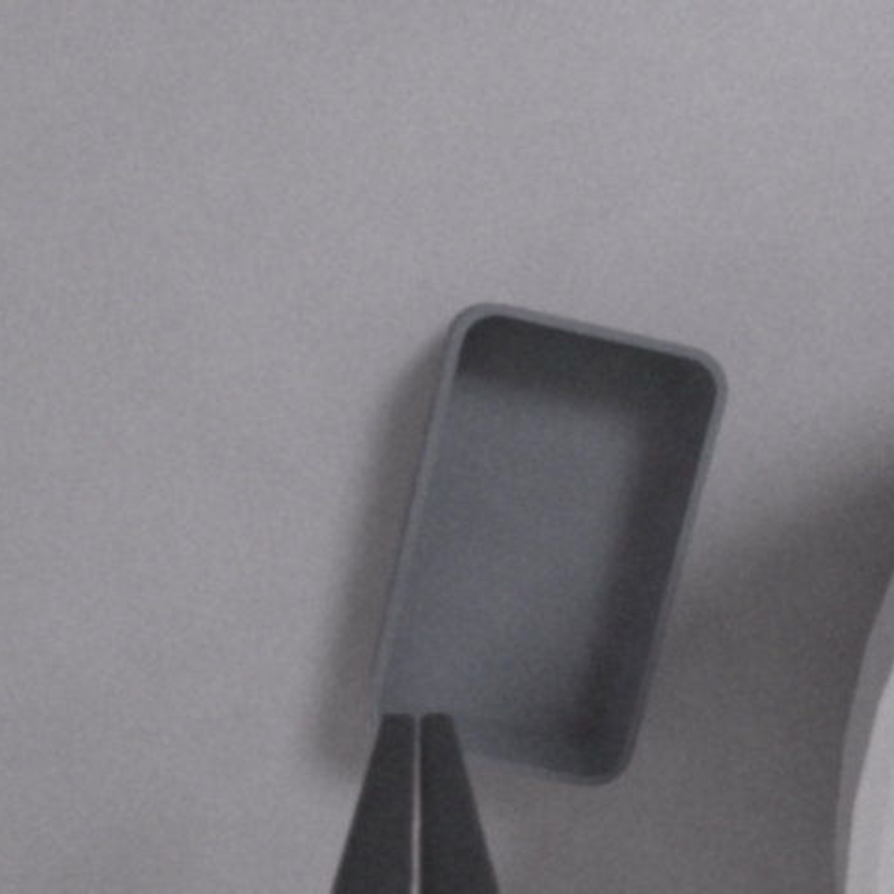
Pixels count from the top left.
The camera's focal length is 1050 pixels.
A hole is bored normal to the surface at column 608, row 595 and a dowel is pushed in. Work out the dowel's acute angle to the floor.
90°
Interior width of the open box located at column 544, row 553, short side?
55 mm
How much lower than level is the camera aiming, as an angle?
82°
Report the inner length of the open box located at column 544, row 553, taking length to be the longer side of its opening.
95 mm
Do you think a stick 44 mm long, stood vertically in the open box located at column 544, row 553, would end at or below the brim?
no
